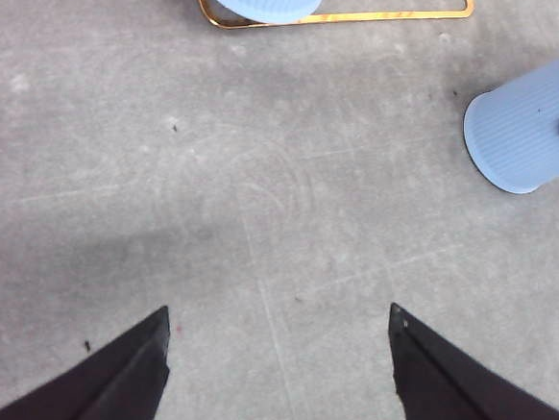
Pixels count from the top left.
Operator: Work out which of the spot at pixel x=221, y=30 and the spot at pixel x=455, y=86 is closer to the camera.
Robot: the spot at pixel x=221, y=30
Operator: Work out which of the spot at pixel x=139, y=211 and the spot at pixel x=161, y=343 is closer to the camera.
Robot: the spot at pixel x=161, y=343
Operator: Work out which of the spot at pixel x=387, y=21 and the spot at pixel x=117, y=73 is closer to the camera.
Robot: the spot at pixel x=117, y=73
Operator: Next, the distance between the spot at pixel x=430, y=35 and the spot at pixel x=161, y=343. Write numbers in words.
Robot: thirty-three centimetres
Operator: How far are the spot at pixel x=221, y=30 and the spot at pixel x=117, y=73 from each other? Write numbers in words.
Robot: seven centimetres
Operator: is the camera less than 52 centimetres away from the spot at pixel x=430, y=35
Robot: yep
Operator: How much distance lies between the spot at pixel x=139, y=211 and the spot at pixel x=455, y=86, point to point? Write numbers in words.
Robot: twenty-six centimetres
